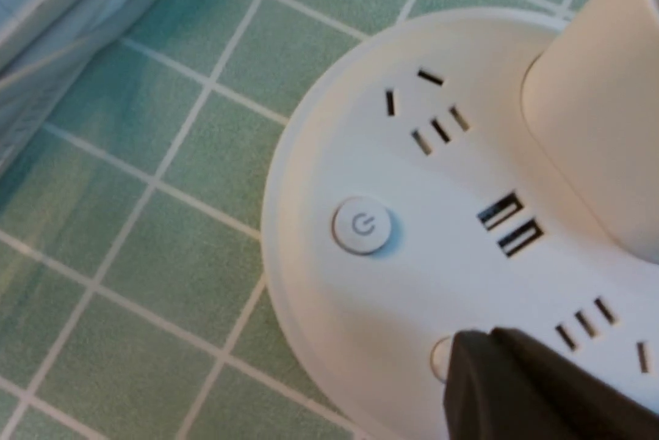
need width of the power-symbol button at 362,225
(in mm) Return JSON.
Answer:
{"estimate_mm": 15}
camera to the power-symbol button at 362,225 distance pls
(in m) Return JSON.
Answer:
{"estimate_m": 0.142}
